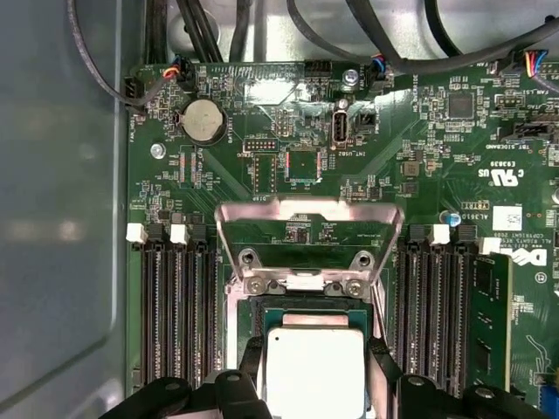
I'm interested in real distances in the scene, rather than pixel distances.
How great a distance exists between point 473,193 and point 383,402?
0.339 feet

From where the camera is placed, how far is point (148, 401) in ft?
0.30

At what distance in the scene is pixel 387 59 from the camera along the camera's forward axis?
143 millimetres

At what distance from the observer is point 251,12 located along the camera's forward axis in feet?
0.60

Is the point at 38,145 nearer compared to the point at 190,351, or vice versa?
the point at 38,145

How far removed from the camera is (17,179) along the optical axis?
0.363 feet

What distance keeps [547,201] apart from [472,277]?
5.1cm

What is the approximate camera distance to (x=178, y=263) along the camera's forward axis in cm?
16.9

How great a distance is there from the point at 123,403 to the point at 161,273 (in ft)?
0.27

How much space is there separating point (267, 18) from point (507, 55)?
0.386 ft

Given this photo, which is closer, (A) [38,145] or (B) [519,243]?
(A) [38,145]

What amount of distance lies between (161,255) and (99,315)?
3.8cm

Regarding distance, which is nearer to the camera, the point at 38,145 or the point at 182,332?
the point at 38,145

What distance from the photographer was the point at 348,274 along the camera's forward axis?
6.34 inches

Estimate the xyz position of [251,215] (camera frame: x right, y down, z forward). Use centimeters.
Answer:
(-1.3, 0.0, 16.9)

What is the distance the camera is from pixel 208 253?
16.9 cm

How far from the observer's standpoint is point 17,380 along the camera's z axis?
11.2 cm

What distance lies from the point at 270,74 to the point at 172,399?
0.14 metres

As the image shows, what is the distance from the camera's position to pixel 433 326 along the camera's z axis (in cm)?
16.1

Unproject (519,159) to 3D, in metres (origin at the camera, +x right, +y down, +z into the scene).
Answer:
(0.113, -0.027, 0.160)

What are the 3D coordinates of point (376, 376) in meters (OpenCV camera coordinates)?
(0.037, 0.061, 0.130)
